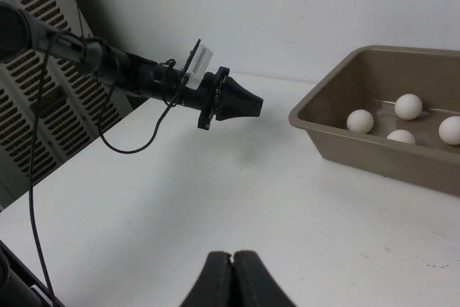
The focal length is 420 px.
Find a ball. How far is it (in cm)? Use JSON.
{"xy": [409, 103], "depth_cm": 64.6}
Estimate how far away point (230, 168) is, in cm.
73.1
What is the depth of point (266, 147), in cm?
74.2
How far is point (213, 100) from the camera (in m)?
0.671
